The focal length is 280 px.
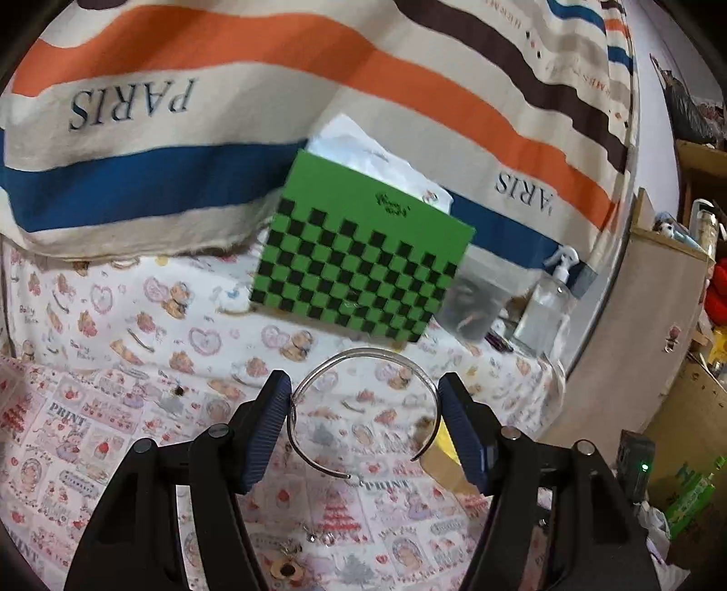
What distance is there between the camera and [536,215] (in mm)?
349

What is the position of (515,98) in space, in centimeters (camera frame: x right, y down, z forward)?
(22.7, -30.2, 28.0)

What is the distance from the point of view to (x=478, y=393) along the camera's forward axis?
37.8 centimetres

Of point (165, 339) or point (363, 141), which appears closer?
point (165, 339)

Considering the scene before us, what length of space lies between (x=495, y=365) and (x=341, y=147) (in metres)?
0.338

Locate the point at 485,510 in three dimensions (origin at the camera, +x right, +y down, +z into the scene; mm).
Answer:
(148, 246, 241)

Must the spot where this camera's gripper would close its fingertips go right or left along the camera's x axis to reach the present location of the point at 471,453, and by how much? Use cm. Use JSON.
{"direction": "right", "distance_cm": 3.5}

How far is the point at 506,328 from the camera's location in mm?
481

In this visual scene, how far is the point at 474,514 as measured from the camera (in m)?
0.232

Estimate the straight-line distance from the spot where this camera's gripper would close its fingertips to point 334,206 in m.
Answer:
0.135

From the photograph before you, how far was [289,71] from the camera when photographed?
0.572 ft

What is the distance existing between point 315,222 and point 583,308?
0.518 metres

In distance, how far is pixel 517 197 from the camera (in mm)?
355

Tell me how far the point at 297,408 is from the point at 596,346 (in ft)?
1.772

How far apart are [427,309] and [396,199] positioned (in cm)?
11.0

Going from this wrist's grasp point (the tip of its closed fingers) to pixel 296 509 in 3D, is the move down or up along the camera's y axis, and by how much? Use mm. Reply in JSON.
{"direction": "down", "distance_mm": 143}

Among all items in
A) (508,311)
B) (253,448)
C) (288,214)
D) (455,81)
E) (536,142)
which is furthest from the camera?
(508,311)

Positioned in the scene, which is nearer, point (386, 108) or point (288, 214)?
point (288, 214)

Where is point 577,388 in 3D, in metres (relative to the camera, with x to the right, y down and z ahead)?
(0.423, 0.167, 0.409)

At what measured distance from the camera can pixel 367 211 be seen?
0.213m

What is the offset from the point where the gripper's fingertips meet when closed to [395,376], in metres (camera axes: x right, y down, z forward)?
(0.040, 0.050, 0.189)

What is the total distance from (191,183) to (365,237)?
16.1cm

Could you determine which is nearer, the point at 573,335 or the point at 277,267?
the point at 277,267

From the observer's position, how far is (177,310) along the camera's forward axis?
0.745ft

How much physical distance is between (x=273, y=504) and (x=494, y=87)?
21.28 inches

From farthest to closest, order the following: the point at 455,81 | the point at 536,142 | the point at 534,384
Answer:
the point at 534,384, the point at 536,142, the point at 455,81

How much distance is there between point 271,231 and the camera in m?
0.203
